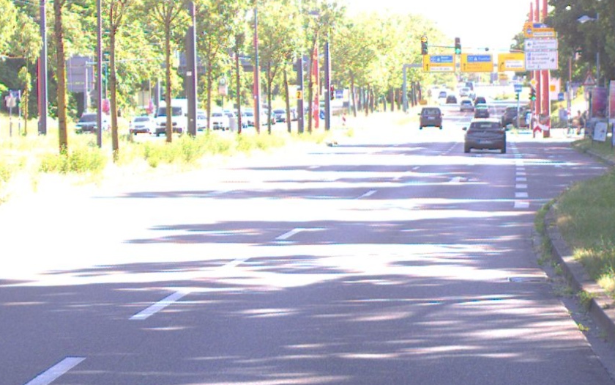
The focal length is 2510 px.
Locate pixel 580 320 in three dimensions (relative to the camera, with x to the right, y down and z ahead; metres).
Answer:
(2.06, 0.95, 18.89)

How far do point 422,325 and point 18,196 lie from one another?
21.1 metres

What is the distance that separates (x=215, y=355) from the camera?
53.1 ft

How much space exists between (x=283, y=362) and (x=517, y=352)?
5.48 ft

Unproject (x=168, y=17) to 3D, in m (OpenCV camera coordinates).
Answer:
(-4.07, -5.09, 73.58)

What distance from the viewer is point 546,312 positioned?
64.6 feet

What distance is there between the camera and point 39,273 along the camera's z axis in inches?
943

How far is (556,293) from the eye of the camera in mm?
21381

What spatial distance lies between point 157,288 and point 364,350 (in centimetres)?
582

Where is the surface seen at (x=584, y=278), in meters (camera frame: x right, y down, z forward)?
(2.58, 0.79, 23.36)

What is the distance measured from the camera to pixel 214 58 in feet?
254

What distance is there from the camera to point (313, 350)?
16617mm

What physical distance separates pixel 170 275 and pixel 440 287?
2.91 metres

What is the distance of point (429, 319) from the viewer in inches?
743

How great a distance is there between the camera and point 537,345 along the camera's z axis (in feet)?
55.3

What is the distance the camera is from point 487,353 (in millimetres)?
16187
